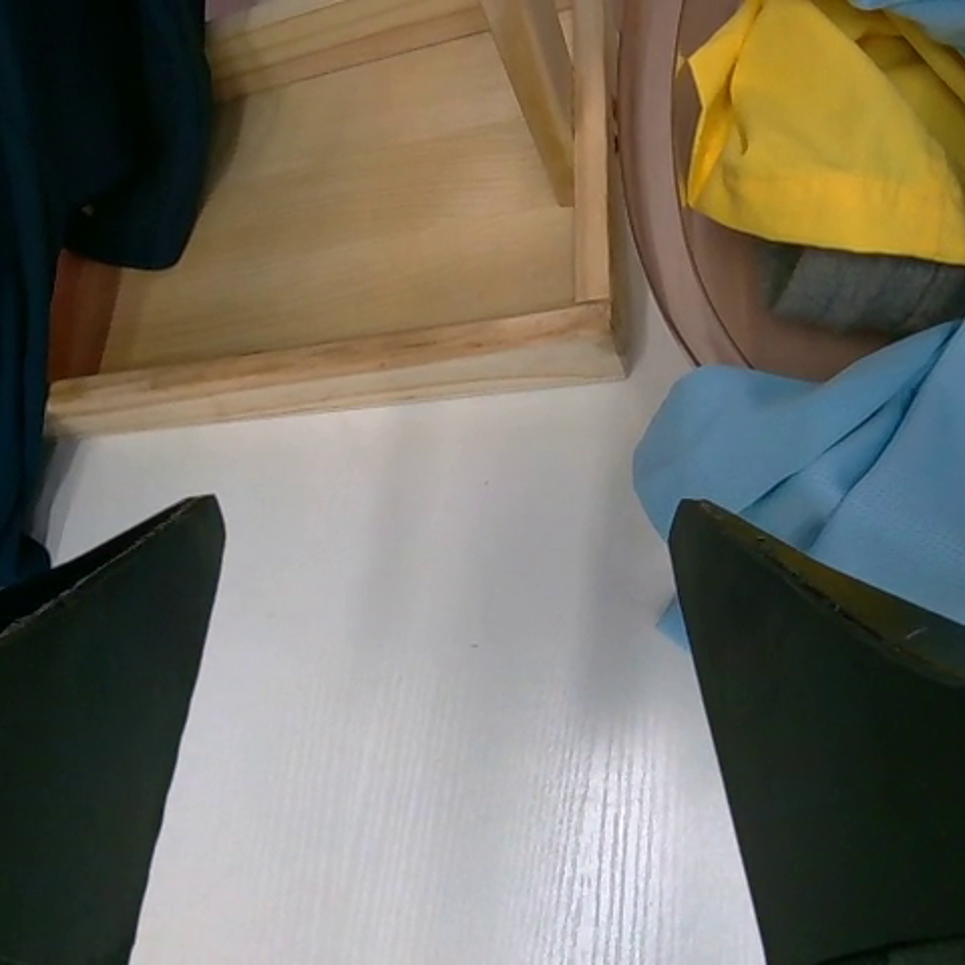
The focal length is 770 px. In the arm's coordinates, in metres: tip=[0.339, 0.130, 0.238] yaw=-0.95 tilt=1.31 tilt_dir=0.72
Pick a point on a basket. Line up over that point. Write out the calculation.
Basket: at (650, 222)
Where the gripper would land: (616, 678)
Gap right in the image ≈ 0.043 m
Gap up in the image ≈ 0.140 m
Image right, in the arm's axes = (cos(yaw), sin(yaw)) = (cos(-0.95), sin(-0.95)) = (0.582, -0.813)
Image up, in the arm's axes = (-sin(yaw), cos(yaw)) = (0.813, 0.582)
Move = gap right × image right + gap up × image up = 0.043 × (0.582, -0.813) + 0.140 × (0.813, 0.582) = (0.139, 0.047) m
Goal = tip + move = (0.339, 0.130) + (0.139, 0.047) = (0.478, 0.177) m
Distance to move = √(0.139² + 0.047²) = 0.147 m
Already lined up (within 0.02 m)? 0.147 ≥ 0.02, so no
